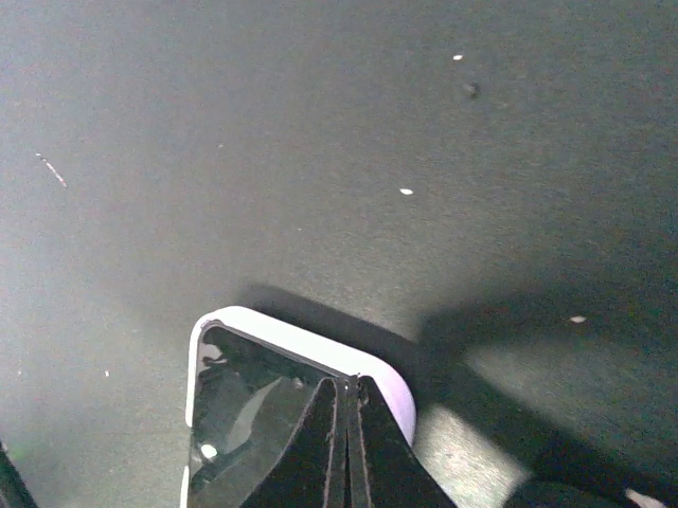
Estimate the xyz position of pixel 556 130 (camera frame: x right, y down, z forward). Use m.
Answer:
(0.045, -0.025, 0.082)

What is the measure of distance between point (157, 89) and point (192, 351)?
0.103 metres

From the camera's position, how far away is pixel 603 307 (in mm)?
80

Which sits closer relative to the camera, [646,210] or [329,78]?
[646,210]

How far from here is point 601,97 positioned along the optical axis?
7.8 centimetres

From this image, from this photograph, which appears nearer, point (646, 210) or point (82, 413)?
point (646, 210)

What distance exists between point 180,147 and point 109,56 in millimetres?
68

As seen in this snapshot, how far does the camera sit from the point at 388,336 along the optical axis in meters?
0.108

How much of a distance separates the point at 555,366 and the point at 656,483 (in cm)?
2.5

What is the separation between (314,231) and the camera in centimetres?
12.0

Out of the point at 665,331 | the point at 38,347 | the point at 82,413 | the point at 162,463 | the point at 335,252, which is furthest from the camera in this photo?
the point at 38,347

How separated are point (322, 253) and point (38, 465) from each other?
0.273 m

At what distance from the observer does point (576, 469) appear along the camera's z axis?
0.084m

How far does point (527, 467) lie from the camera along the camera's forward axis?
9.0 cm

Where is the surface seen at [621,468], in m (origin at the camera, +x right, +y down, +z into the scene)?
(0.056, 0.041, 0.079)

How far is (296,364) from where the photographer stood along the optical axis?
11.2cm

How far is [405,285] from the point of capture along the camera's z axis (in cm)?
10.4

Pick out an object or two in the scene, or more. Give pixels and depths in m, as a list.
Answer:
- lilac-white phone case (302, 341): 0.115 m
